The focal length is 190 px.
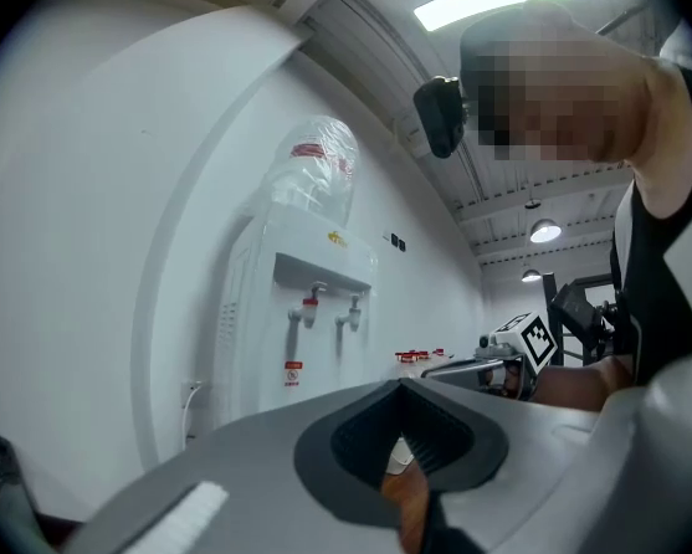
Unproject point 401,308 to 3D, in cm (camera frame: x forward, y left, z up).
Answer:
(138.9, -43.2, -24.3)

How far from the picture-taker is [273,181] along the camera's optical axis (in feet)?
1.412

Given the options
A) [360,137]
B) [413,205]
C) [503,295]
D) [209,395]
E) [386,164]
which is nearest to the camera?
[209,395]

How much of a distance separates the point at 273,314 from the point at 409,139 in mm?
2737

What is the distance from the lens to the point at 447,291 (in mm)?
2301

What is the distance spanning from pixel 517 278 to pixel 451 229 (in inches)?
156.86

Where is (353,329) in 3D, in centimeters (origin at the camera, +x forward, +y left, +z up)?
(37.3, -1.5, -10.9)

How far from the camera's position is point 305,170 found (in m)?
0.434

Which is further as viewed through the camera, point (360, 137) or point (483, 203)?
point (483, 203)

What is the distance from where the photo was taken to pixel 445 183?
2778 millimetres

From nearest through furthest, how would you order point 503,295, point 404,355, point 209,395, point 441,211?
point 209,395 < point 404,355 < point 441,211 < point 503,295

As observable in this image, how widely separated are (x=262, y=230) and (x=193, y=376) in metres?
0.549

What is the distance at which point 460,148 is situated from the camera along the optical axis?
6.829 feet

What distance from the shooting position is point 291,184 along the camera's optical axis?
1.355 feet

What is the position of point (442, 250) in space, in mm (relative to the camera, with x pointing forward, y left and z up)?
(2418, -1345, 387)

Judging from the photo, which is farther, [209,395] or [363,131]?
[363,131]

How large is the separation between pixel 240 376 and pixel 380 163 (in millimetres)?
1888

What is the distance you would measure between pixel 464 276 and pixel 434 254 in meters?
1.644

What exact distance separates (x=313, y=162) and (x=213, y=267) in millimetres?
475

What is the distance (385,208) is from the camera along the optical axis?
1.495 metres

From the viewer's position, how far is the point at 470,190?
283.0cm

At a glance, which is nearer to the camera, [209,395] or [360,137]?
[209,395]

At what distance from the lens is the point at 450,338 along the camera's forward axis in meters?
2.109
